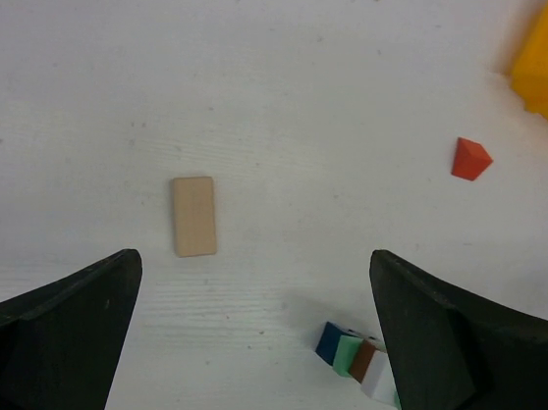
**Does the camera see pixel column 387, row 145 at a greater distance than pixel column 134, row 318? Write 1 for yes and 0 for no.**
1

**Estimate the camera's range to pixel column 428, row 322.**
About 9.6 centimeters

**Pixel column 113, row 54 — depth?**
About 27.7 centimeters

**What is the depth value of pixel column 215, row 218?**
About 30.5 centimeters

**How far from the camera would you say pixel column 462, row 221 is?**
About 38.8 centimeters

